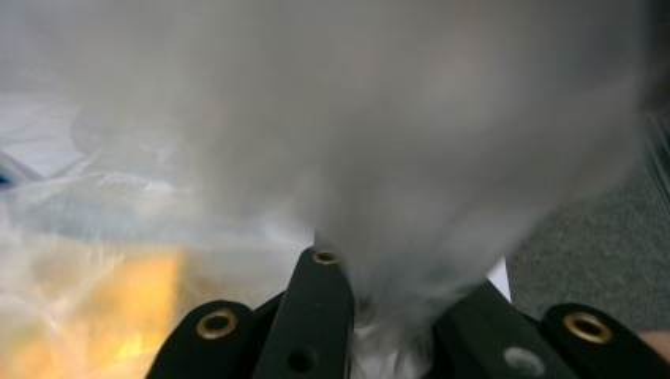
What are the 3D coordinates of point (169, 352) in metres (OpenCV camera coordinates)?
(-0.026, 0.026, 0.054)

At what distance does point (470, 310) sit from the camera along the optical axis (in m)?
0.063

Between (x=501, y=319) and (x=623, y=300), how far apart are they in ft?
3.220

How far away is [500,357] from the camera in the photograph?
5.1cm

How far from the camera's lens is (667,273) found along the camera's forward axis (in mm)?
796

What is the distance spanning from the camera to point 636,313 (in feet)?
2.496

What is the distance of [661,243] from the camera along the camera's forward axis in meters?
0.832

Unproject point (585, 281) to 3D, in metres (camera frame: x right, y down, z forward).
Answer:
(0.593, 0.219, 0.804)

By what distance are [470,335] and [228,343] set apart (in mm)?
40

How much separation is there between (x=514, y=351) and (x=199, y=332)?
0.051m

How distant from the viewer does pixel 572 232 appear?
2.841ft

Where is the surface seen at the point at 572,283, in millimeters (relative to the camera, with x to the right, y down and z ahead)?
(564, 223, 805)

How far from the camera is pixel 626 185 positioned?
92.1 cm

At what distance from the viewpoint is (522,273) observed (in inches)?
32.51

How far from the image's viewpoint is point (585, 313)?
0.197 ft

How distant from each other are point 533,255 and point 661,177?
44.3 cm
